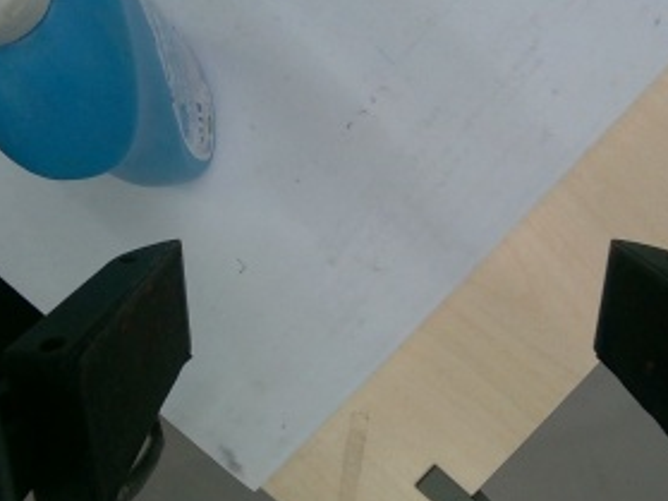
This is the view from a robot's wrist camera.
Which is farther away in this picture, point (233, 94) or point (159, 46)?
point (233, 94)
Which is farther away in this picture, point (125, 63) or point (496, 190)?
point (496, 190)
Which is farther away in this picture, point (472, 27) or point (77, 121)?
point (472, 27)
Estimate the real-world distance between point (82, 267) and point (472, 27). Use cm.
27.4 cm
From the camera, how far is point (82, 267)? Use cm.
31.2 cm
